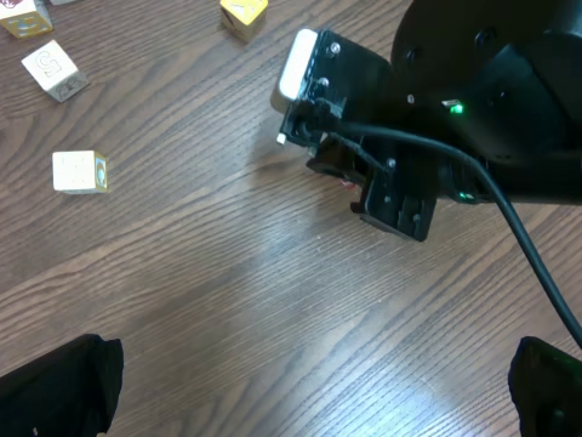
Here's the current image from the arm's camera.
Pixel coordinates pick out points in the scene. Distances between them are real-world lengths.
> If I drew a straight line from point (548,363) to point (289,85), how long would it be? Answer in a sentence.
The direct distance between point (548,363) and point (289,85) works out to 168 mm.
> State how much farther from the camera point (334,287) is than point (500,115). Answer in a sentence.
The range offset of point (334,287) beyond point (500,115) is 219 mm.
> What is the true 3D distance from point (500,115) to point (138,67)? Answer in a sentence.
The estimated distance from point (138,67) to point (500,115) is 310 mm.
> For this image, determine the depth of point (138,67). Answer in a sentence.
From the lens, point (138,67) is about 345 mm away.
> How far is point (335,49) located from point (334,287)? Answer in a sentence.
The segment joining point (335,49) and point (334,287) has a length of 213 mm.
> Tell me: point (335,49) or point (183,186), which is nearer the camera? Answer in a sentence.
Between point (183,186) and point (335,49), the nearer to the camera turns out to be point (335,49).
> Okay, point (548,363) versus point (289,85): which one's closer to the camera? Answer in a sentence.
From the camera's viewpoint, the closer of point (548,363) and point (289,85) is point (548,363).
